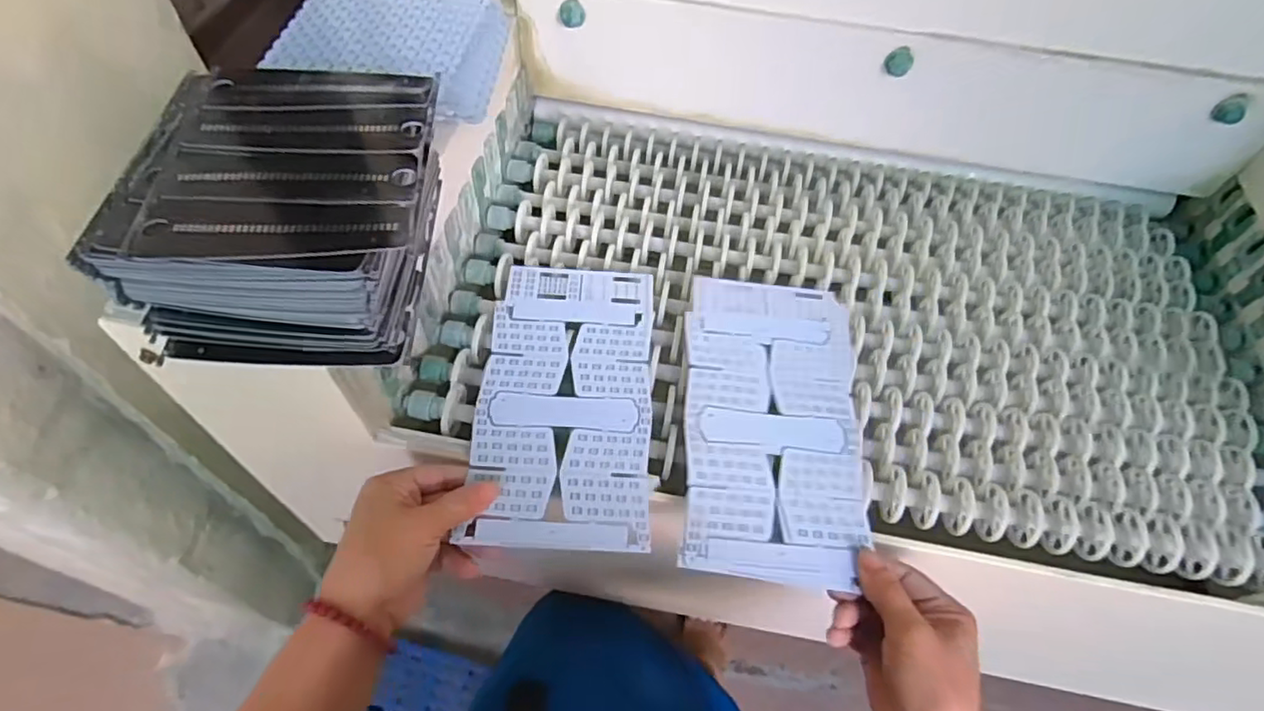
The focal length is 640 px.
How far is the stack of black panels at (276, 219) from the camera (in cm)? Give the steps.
Edges: (69, 251), (427, 249)
Real size ≈ 22.7 cm
Size in the image = √((427 − 69)² + (251 − 249)²) = 358 px
Distance from the camera = focal length × real size ÷ size in the image = 640 × 22.7 ÷ 358 = 40.6 cm
